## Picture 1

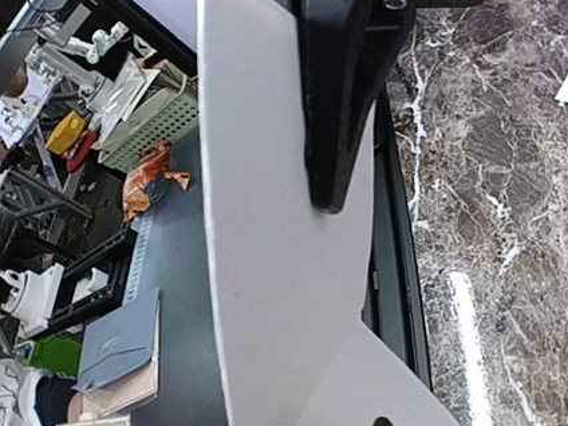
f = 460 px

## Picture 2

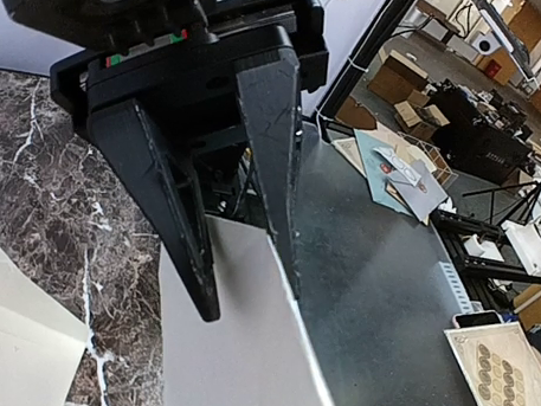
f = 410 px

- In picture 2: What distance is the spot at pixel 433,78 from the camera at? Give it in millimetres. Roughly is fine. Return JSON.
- {"answer_mm": 3637}
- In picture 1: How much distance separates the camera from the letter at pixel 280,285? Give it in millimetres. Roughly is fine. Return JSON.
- {"answer_mm": 86}
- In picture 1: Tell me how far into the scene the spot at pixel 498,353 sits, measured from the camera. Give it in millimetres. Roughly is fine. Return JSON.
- {"answer_mm": 297}
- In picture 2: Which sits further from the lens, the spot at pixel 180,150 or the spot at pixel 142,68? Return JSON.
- {"answer": "spot at pixel 180,150"}
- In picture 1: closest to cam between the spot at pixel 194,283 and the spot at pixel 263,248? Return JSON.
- {"answer": "spot at pixel 263,248"}
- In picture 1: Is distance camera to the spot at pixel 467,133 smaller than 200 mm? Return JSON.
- {"answer": false}
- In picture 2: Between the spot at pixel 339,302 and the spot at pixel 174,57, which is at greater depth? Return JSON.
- {"answer": "spot at pixel 339,302"}
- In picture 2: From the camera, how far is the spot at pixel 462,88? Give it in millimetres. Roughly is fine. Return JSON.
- {"answer_mm": 3379}
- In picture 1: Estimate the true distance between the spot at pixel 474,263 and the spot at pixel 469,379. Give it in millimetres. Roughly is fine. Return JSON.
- {"answer_mm": 95}
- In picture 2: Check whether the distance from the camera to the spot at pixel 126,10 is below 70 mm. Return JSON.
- {"answer": false}
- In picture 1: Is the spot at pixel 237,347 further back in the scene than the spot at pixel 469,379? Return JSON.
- {"answer": false}
